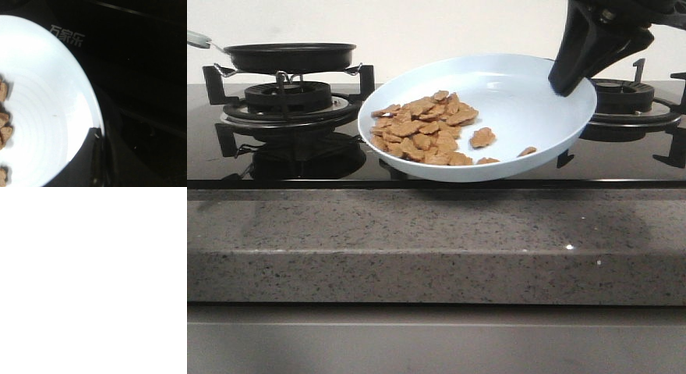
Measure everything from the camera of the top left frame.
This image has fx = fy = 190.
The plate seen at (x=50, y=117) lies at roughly 14cm from the camera.
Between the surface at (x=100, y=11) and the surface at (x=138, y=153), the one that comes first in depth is the surface at (x=138, y=153).
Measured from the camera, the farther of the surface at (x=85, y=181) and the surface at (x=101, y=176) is the surface at (x=101, y=176).
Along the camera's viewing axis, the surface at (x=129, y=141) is 19cm out.
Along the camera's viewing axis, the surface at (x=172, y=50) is 19cm out.
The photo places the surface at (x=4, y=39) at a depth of 14cm.
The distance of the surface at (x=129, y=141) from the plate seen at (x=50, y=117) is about 9cm.
